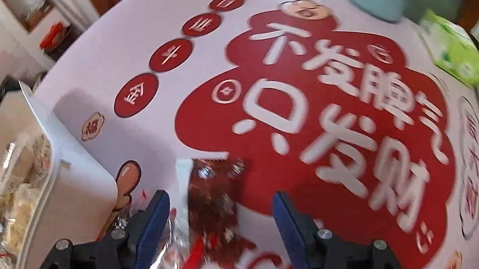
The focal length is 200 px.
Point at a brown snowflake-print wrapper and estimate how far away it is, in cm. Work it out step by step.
Position in the image: (215, 184)
Endpoints: (188, 210), (235, 210)
Size in the image = 235 - 188 = 47 px
True size ≈ 3.4 cm
Distance = focal length × true size / size in the image = 200 × 3.4 / 47 = 14.5 cm
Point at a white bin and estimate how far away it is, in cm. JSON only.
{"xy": [78, 199], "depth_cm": 11.5}
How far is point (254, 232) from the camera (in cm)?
14.2
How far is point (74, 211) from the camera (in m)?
0.114
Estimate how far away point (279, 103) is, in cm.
18.2
